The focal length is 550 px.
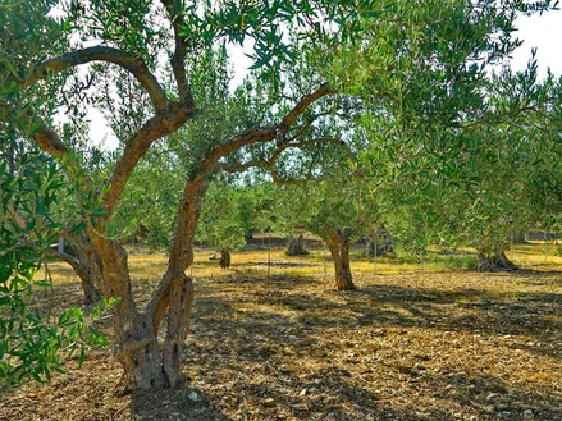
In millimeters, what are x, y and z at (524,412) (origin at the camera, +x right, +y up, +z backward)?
(2834, -2357, -6381)

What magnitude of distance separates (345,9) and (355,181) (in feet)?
9.58

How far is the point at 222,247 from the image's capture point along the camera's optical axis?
85.2ft

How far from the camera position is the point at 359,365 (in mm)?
8434

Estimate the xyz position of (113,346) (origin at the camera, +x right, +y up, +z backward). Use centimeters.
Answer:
(-285, -231, -929)

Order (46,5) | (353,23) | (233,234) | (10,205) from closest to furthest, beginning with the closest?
1. (10,205)
2. (353,23)
3. (46,5)
4. (233,234)

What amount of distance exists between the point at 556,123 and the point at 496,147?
1.69 feet

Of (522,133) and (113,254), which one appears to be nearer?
(522,133)

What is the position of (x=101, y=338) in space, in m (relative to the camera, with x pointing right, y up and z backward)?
(-0.83, -0.59, -2.52)

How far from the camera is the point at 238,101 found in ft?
27.4

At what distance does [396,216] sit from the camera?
30.9 ft

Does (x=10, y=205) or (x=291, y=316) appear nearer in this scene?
(x=10, y=205)

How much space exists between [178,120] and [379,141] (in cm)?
233

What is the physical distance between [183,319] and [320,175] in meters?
3.47

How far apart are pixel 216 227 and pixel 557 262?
731 inches

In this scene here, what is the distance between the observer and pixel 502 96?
5129mm

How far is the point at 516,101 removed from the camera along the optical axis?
14.8 feet

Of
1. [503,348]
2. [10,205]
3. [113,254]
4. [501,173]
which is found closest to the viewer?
[10,205]

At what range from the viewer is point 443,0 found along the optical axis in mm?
4915

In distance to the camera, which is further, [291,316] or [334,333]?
[291,316]

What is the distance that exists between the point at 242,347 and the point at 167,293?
2.84 m

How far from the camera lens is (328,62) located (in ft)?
18.8

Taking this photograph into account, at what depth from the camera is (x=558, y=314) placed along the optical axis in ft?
43.1
